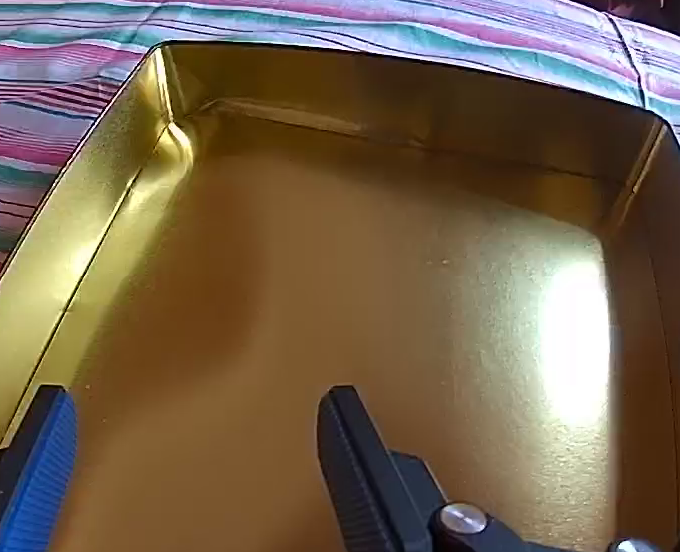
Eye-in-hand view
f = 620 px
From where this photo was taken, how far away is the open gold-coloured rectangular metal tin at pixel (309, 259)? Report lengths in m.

0.276 meters

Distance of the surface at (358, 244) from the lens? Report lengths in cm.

28.3 centimeters

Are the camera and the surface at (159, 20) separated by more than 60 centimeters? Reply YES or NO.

NO

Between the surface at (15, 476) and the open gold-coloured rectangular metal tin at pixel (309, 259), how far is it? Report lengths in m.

0.202 meters

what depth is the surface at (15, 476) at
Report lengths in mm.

81 millimeters

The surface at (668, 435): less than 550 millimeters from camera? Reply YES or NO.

YES

